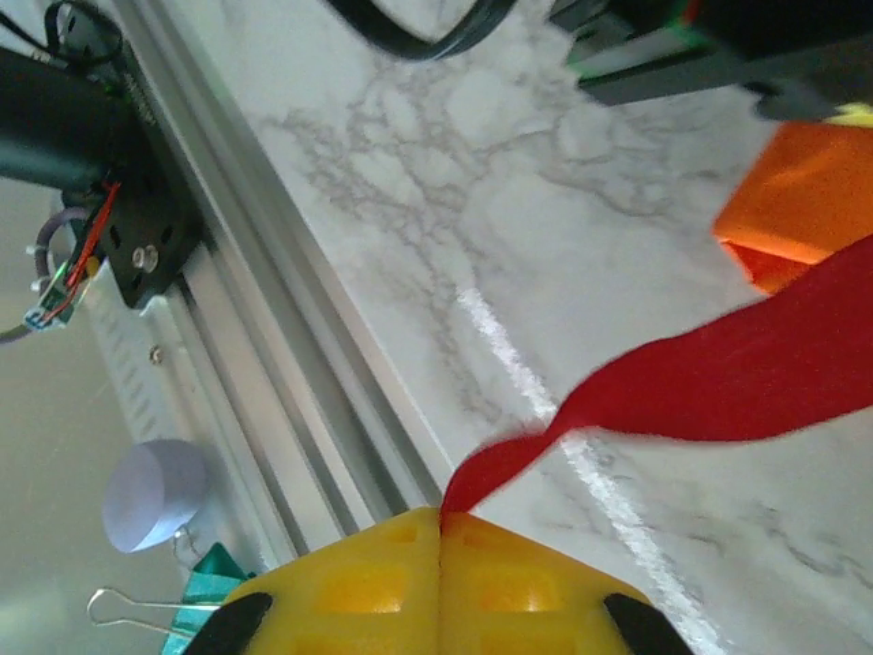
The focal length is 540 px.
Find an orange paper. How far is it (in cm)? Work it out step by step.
Pixel: (801, 205)
Endpoints: (770, 144), (835, 252)
Apparent span = √((835 − 770)² + (252 − 144)²) = 126 px
Real span ≈ 2.7 cm
Distance from the camera = focal length × real span ÷ apparent span = 540 × 2.7 ÷ 126 = 11.6 cm
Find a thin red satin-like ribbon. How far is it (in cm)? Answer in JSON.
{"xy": [778, 367], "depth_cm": 12.7}
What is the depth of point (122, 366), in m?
0.303
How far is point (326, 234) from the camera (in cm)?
21.5
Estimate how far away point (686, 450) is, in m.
0.140
